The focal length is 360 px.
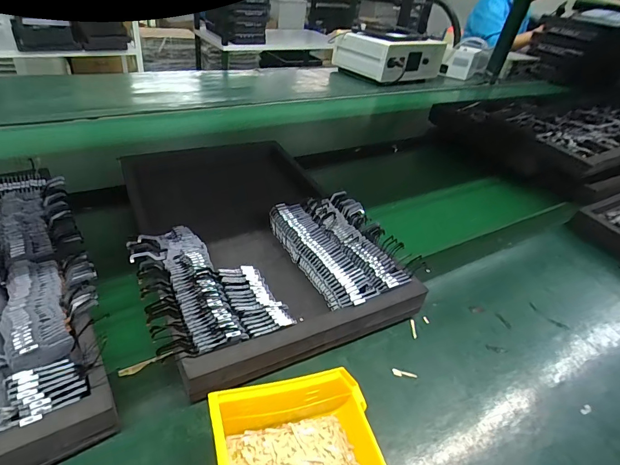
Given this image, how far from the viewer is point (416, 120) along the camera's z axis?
124.2 cm

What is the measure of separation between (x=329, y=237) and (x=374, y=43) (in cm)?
97.0

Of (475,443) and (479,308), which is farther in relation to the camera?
(479,308)

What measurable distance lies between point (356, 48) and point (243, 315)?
46.69 inches

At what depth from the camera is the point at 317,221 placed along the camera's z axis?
52.1cm

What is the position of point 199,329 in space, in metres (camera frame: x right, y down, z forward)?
(-0.108, 0.095, 0.344)

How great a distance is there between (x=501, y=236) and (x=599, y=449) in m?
0.311

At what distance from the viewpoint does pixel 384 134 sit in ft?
4.389

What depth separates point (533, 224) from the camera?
627 mm

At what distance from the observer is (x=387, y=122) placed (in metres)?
1.302

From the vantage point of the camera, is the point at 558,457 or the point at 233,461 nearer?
the point at 233,461

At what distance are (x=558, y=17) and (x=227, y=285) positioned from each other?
1911 mm

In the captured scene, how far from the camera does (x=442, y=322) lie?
47.6 cm

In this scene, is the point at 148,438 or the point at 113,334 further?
the point at 113,334

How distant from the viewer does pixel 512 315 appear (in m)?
0.498

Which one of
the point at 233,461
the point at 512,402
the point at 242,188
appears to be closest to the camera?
the point at 233,461

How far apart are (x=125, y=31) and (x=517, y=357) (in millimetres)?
2248

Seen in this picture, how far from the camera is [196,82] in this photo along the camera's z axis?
222.1 centimetres

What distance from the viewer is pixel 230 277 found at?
1.330ft

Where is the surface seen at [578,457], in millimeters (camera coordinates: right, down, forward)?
(254, 214, 369)

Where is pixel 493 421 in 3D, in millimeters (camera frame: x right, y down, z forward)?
(185, 192, 386)

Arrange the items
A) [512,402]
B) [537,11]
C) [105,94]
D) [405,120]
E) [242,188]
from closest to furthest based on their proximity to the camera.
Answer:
[512,402]
[242,188]
[105,94]
[405,120]
[537,11]

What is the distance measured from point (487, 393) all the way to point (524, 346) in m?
0.089
